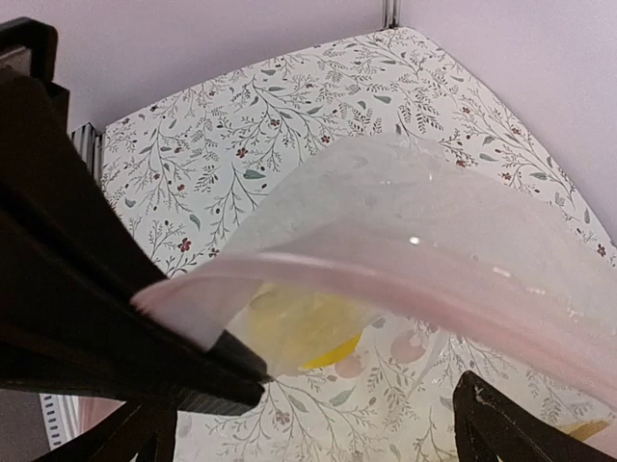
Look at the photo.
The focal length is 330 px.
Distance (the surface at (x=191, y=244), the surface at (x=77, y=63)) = 46 cm
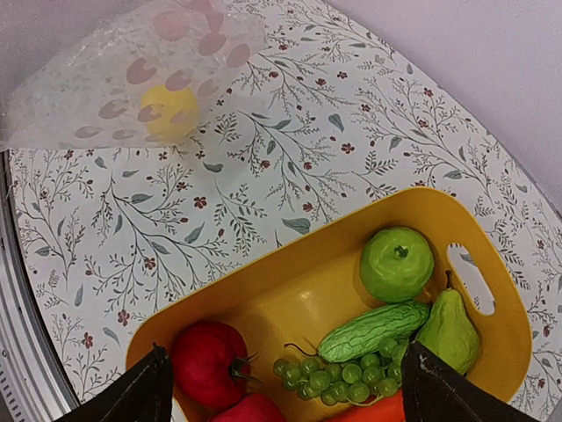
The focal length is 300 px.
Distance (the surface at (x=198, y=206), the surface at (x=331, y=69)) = 30 cm
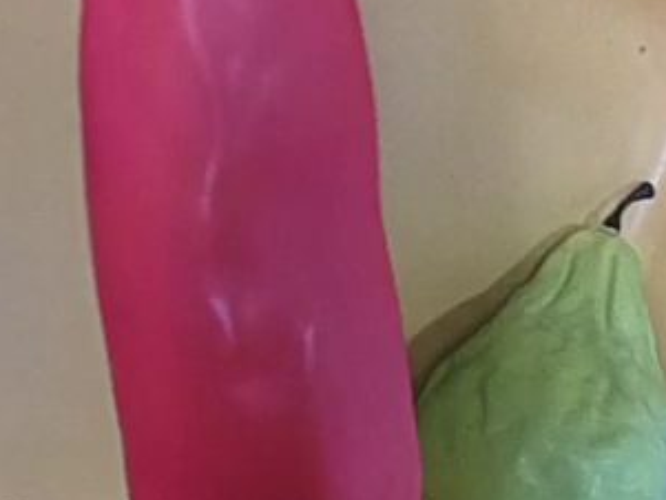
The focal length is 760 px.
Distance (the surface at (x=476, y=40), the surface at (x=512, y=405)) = 8 cm
